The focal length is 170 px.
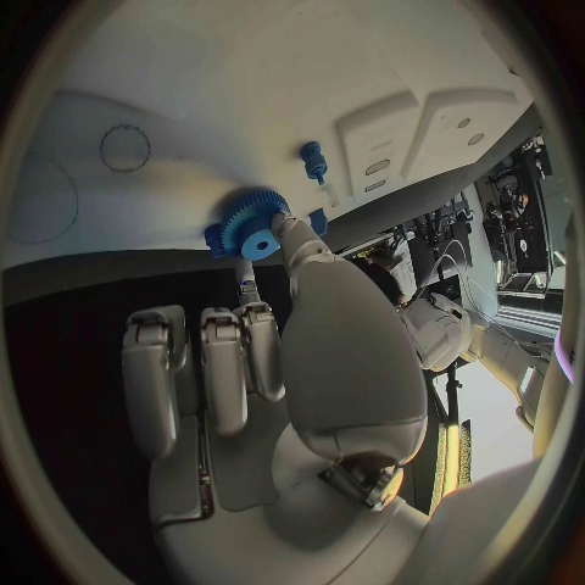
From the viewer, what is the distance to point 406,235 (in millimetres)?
1039

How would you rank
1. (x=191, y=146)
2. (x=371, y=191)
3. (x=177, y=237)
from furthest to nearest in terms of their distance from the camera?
(x=371, y=191) → (x=177, y=237) → (x=191, y=146)

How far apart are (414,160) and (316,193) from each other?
4.02 inches

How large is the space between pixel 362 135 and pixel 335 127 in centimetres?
1.7

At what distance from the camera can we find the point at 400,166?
12.1cm

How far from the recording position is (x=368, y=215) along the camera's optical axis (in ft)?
0.921

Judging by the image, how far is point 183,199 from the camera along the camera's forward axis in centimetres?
8.6

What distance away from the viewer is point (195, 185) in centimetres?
8.2

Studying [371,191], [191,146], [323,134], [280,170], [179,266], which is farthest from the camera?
[179,266]

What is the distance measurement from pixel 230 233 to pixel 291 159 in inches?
2.65

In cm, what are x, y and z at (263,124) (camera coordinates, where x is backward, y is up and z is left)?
(-6.3, 6.5, 1.2)

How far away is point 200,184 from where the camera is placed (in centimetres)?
8.3

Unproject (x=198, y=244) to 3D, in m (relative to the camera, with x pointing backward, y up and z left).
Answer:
(-0.152, 0.040, 0.093)

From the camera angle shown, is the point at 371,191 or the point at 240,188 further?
the point at 371,191

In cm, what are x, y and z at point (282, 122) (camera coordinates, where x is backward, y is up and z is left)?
(-6.5, 6.8, 0.3)

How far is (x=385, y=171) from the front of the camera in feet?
0.395

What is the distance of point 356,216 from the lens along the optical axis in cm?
26.9

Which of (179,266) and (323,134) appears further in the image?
(179,266)

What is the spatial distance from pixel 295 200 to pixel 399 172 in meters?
0.116

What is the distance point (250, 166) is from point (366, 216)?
269 millimetres

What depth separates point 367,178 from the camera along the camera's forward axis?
12.8 centimetres

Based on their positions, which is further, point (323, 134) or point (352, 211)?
point (352, 211)

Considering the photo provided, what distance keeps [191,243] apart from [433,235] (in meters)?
0.879
